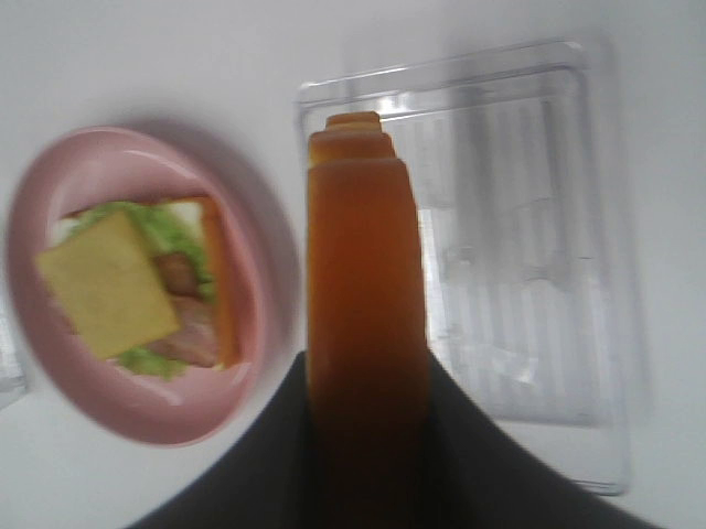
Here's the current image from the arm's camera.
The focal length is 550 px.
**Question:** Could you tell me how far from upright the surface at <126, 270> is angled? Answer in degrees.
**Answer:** 85 deg.

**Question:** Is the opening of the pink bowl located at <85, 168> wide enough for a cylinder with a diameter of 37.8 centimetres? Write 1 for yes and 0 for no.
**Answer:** 0

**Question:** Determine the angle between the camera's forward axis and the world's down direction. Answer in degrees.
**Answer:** 24 deg.

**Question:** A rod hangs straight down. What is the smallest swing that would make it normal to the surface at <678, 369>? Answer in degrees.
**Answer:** 0 deg.

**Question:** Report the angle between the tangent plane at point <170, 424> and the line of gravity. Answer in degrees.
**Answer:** 39 deg.

